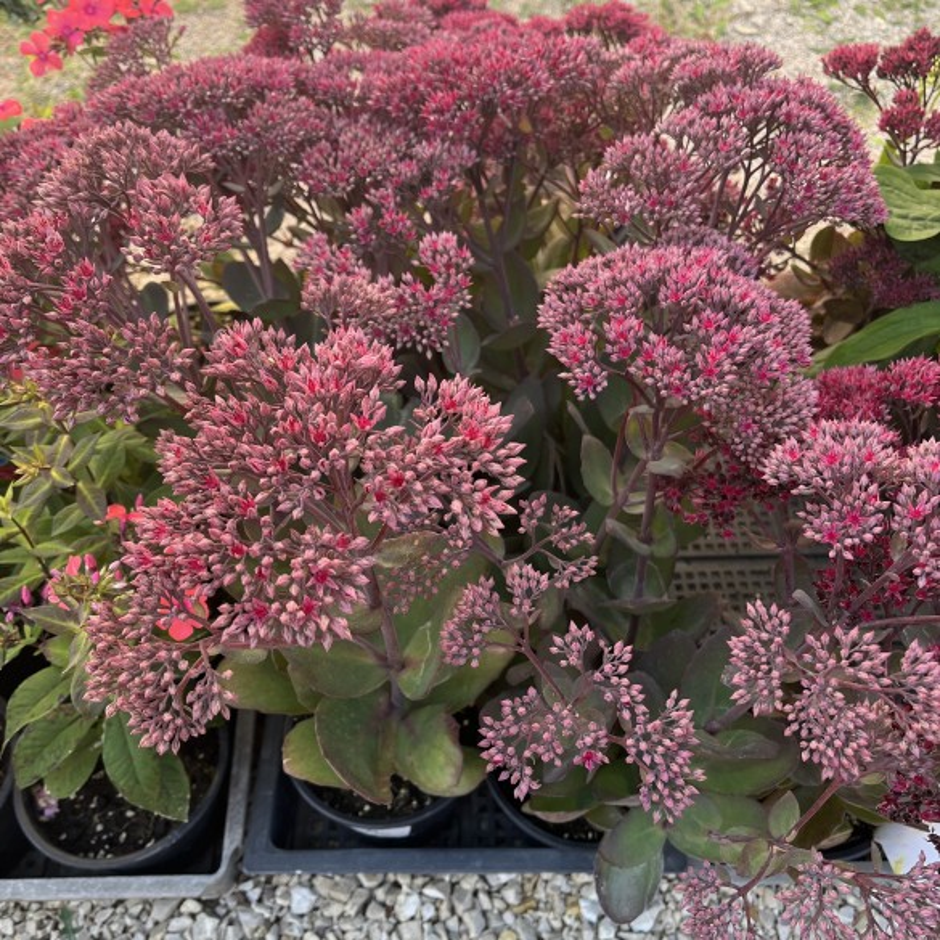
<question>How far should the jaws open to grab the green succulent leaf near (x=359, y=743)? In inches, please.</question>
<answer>Around 2.1 inches across.</answer>
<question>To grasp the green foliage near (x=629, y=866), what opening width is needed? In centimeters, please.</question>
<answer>4.3 centimeters wide.</answer>
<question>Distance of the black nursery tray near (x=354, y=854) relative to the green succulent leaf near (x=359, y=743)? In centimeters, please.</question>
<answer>About 11.3 centimeters, straight-line.</answer>
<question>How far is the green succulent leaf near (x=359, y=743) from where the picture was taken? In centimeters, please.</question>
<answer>It's about 88.3 centimeters away.</answer>
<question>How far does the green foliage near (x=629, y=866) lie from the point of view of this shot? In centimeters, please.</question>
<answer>The depth is 84.3 centimeters.</answer>
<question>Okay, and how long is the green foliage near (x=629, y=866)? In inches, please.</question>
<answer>2.9 inches.</answer>
